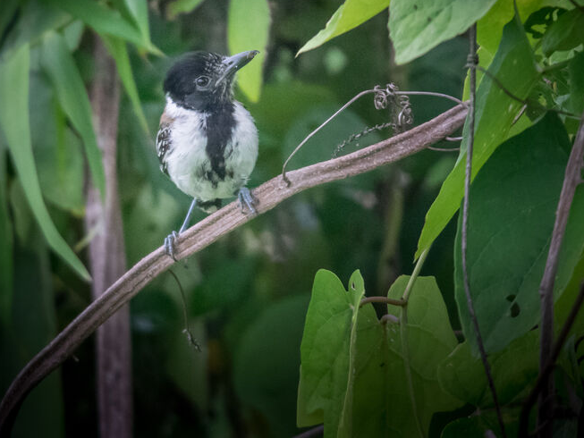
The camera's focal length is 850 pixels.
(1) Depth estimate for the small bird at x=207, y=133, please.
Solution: 539 mm
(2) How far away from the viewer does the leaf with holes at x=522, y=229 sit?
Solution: 420 mm
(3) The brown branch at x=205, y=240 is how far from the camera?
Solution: 522 mm
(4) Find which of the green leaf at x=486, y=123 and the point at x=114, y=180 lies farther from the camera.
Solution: the point at x=114, y=180
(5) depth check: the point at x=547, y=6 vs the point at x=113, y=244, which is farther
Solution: the point at x=113, y=244
